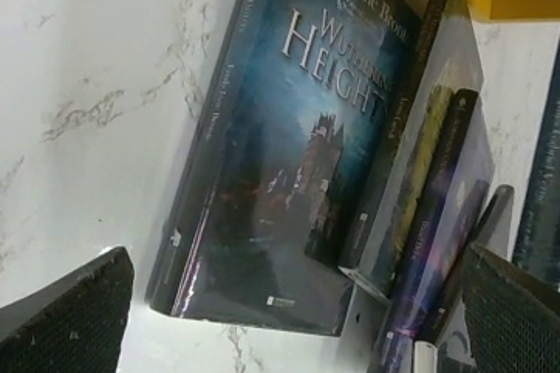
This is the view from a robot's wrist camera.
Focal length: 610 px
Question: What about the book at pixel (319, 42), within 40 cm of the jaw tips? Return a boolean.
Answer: true

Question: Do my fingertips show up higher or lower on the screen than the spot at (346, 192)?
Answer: lower

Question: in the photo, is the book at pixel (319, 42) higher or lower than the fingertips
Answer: higher

